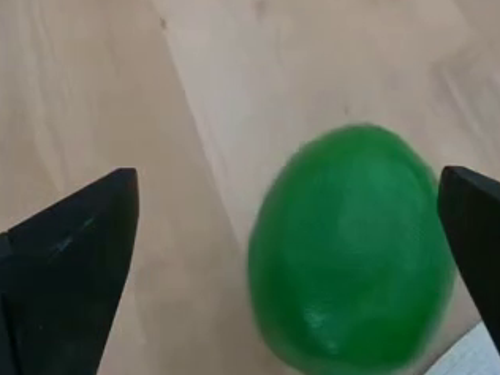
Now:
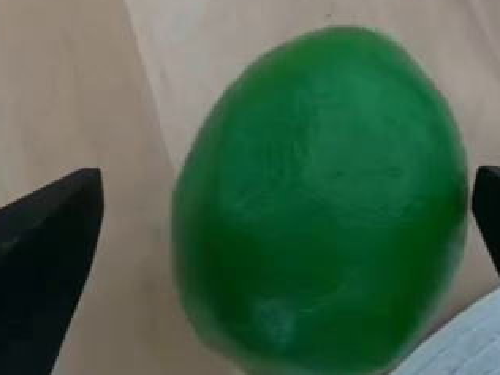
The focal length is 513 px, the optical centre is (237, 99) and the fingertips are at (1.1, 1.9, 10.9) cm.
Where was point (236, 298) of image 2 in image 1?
[298, 318]
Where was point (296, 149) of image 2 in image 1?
[335, 216]
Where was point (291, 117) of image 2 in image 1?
[330, 194]
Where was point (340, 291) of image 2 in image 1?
[372, 308]
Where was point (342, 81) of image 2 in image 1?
[360, 165]
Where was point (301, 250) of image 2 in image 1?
[343, 281]
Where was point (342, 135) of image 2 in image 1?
[364, 204]
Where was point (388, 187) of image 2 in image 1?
[398, 238]
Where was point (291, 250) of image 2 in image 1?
[336, 282]
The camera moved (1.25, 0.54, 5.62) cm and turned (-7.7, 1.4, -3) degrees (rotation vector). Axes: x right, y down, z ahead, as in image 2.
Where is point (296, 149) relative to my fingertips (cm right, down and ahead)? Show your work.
Match in image 1: (335, 216)
Lens distortion: small
With the camera's turn undone = (335, 216) rotated by (7.7, -1.4, 3) degrees = (316, 149)
Disparity in x = 316 - 296 = 20 px
Pixels from centre = 316 - 237 = 79 px
Depth = (focal length × move right - pixels from centre × move ahead) / disparity = (513 × 1.25 - 79 × 5.62) / 20 = (641.25 - 443.98) / 20 = 197.27 / 20 = 9.9 cm
Right of the camera = (x - centre x) × depth / focal length = (296 - 237) × 9.9 / 513 = 1.1 cm
Down from the camera = (y - centre y) × depth / focal length = (149 - 99) × 9.9 / 513 = 1.0 cm
From the fingertips = (right, down, depth) - fingertips = (1.1, 1.0, 9.9) - (1.1, 1.9, 10.9) = (0.0, -0.9, -1.0) cm
Between the fingers? maybe
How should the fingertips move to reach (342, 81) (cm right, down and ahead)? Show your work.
Match in image 1: (360, 165)
Lens distortion: small, but there's too little parallax to triangulate reliably
Depth ≈ 11.2 cm
Right of the camera = (x - centre x) × depth / focal length = (342 - 237) × 11.2 / 513 = 2.3 cm
Down from the camera = (y - centre y) × depth / focal length = (81 - 99) × 11.2 / 513 = -0.4 cm
From the fingertips = (right, down, depth) - fingertips = (2.3, -0.4, 11.2) - (1.1, 1.9, 10.9) = (1.2, -2.3, 0.3) cm
Between the fingers? no
